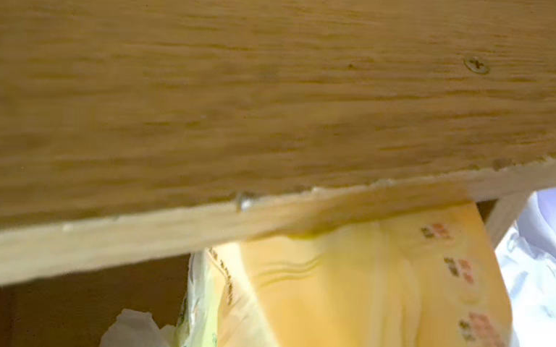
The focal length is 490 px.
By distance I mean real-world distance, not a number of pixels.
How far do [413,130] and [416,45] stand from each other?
0.033 meters

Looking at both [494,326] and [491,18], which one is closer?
[494,326]

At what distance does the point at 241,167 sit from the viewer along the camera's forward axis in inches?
3.66

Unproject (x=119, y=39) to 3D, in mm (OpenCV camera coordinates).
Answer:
(-30, -26, 109)

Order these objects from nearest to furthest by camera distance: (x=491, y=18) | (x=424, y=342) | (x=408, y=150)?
1. (x=424, y=342)
2. (x=408, y=150)
3. (x=491, y=18)

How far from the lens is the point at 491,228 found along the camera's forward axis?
0.390ft

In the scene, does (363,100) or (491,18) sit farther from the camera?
(491,18)

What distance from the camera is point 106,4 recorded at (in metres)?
0.116

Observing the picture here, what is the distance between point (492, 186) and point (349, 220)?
0.035 meters

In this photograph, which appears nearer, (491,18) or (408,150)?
(408,150)

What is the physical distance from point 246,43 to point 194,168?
36mm

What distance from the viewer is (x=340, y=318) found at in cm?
8.5

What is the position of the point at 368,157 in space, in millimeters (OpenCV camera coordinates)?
(19, -3, 98)

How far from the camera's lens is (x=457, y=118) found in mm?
110

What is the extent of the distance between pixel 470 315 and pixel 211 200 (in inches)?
1.90

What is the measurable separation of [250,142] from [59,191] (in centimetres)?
2.9

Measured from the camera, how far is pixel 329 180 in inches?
3.69

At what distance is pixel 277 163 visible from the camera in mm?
95

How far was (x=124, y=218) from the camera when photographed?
0.279ft

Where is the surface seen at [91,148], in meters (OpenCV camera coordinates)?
(-0.028, -0.004, 0.092)

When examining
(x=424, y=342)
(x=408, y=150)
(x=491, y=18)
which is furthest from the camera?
(x=491, y=18)

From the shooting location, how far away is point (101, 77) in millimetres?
102
